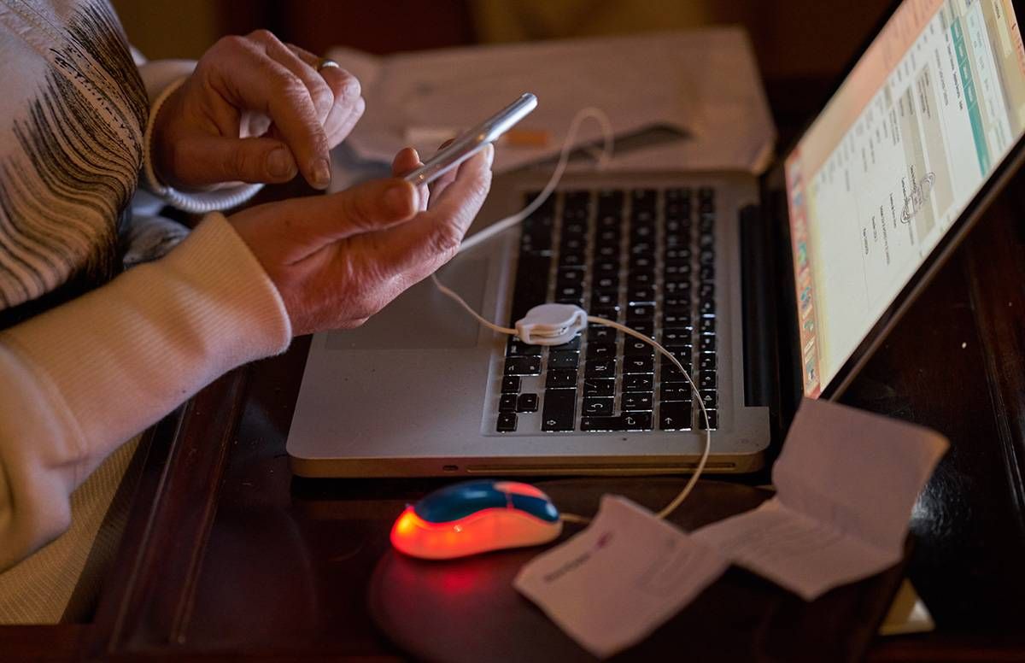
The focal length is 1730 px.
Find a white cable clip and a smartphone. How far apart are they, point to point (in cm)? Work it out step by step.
White cable clip: at (552, 324), depth: about 118.2 cm
Smartphone: at (472, 140), depth: about 109.4 cm
Difference in the image plane: about 12.7 cm
Depth difference = 118.2 - 109.4 = 8.8 cm
Straight-line distance = sqrt(difference in the image plane^2 + depth difference^2) = sqrt(12.7^2 + 8.8^2) = 15.5 cm
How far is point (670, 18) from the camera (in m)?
2.102
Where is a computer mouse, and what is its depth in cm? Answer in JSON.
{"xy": [476, 519], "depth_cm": 99.1}
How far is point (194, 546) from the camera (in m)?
1.039
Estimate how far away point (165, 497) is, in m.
1.072
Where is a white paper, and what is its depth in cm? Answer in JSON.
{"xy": [575, 83], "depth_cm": 160.7}
